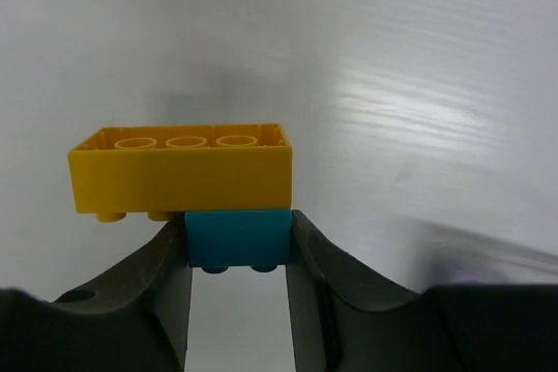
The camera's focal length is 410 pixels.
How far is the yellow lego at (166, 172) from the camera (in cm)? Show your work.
Actual span ≈ 6.4 cm
Opposite edges: (71, 175), (291, 169)
Span in the image = √((291 - 71)² + (175 - 169)²) = 220 px
Depth = focal length × actual span / span in the image = 410 × 6.4 / 220 = 11.9 cm
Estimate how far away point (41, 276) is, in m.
0.242
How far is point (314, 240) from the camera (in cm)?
10.9
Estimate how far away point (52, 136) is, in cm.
21.9
